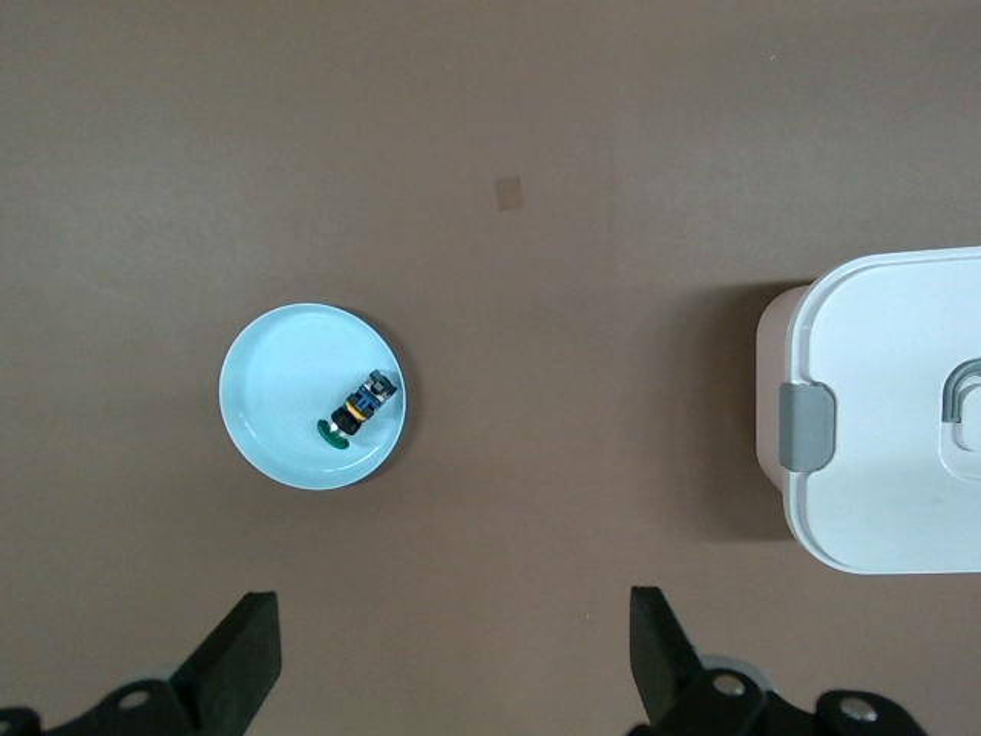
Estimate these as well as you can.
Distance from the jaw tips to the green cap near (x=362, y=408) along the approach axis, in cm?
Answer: Measured along the approach axis, the fingertips are short of the green cap near (x=362, y=408) by 39.3 cm.
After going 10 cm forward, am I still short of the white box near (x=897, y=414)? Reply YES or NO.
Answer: YES
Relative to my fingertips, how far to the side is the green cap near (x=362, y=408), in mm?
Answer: The left/right gap between the gripper fingers and the green cap near (x=362, y=408) measures 115 mm to the left.
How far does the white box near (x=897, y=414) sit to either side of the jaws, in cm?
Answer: Taken left-right from the claw, the white box near (x=897, y=414) is located 29.4 cm to the right.
